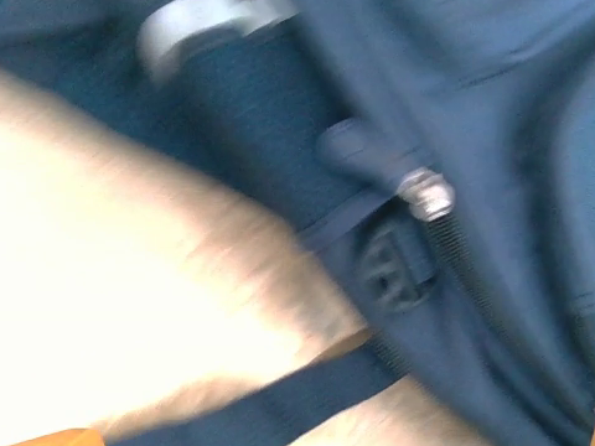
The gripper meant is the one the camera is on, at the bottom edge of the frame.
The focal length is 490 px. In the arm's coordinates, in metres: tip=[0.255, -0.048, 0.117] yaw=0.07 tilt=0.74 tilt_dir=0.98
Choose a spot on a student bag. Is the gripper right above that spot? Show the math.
Student bag: pixel (505, 160)
Going straight down, the gripper lands at: (209, 382)
Gap right in the picture ≈ 0.082 m
Gap up in the picture ≈ 0.079 m
Picture right, in the arm's axes = (cos(yaw), sin(yaw)) = (cos(0.07), sin(0.07)) = (0.998, 0.070)
Picture up, in the arm's axes = (-sin(yaw), cos(yaw)) = (-0.070, 0.998)
Move = gap right * picture right + gap up * picture up = 0.082 * (0.998, 0.070) + 0.079 * (-0.070, 0.998) = (0.076, 0.085) m
Goal = tip + move = (0.255, -0.048) + (0.076, 0.085) = (0.331, 0.037) m
Length of the move = sqrt(0.076^2 + 0.085^2) = 0.114 m
Lined up (within 0.02 m)? 0.114 >= 0.02, so no
